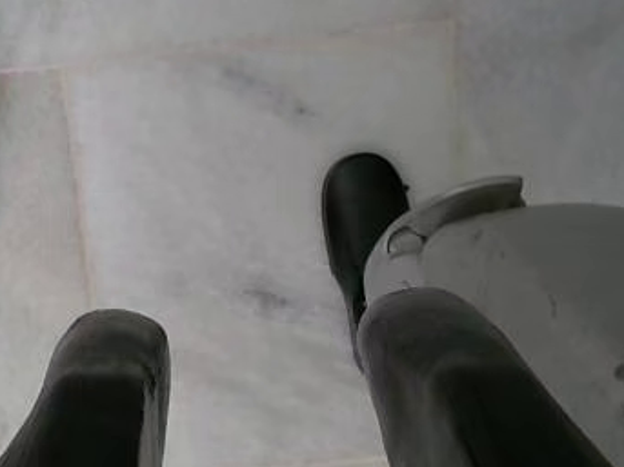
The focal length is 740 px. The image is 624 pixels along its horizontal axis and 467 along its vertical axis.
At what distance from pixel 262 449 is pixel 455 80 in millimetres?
347

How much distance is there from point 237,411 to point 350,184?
220 mm

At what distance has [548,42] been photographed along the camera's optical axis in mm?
608

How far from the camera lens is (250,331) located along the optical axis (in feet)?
2.06

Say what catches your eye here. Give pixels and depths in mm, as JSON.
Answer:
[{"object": "marble floor", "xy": [177, 75], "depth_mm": 591}]

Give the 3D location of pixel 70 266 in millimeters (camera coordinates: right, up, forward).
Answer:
(-205, -28, 608)

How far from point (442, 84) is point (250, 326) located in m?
0.25

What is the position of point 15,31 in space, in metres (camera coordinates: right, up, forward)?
(-0.237, 0.161, 0.579)

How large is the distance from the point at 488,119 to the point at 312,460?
0.32m

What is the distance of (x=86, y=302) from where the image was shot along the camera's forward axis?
0.61m

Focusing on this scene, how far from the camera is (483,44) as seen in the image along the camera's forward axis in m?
0.60

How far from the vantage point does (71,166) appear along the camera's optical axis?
0.60 metres

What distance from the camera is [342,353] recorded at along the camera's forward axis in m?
0.64

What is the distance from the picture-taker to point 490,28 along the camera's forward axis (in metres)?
0.60

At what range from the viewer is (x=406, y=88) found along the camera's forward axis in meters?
0.60
